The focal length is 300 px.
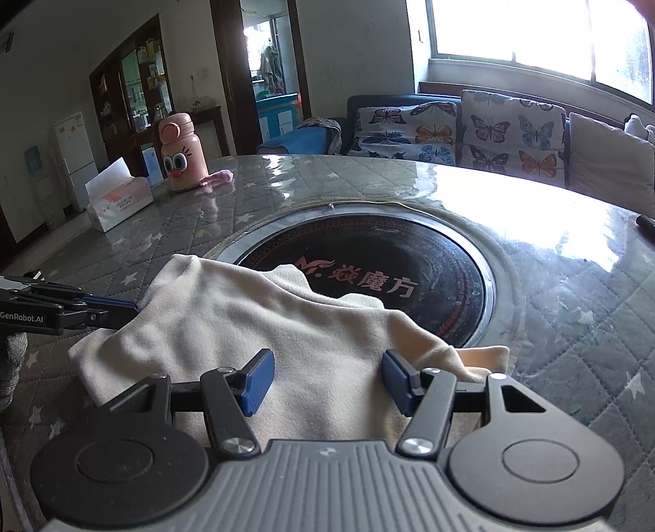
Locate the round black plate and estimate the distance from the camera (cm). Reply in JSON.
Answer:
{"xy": [409, 266], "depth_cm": 26.7}

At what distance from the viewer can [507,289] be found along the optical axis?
22.3 cm

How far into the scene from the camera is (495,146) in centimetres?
133.0

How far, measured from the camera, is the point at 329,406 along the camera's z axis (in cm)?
12.8

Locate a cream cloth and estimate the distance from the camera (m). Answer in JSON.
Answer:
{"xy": [262, 327], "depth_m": 0.192}

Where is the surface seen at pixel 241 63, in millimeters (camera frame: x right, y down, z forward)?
(-789, -2017, 2169)

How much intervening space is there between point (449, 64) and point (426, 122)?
97.6 cm

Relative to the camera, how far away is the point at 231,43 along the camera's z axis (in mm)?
1992

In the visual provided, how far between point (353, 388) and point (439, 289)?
13.6 cm

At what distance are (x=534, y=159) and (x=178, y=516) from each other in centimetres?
177.8

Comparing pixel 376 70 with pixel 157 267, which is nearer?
pixel 157 267

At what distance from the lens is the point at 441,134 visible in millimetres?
1469

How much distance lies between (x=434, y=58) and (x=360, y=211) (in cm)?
248.5

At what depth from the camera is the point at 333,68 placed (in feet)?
5.72

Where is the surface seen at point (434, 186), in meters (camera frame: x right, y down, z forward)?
(0.156, -0.142, 0.410)

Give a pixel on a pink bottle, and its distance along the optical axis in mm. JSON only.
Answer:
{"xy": [180, 154], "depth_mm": 489}

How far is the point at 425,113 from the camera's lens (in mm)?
1471

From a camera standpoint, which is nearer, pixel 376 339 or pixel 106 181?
pixel 376 339

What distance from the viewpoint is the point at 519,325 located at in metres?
0.19

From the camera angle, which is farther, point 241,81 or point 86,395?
point 241,81

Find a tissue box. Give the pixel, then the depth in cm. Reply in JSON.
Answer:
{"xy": [119, 197], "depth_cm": 45.0}
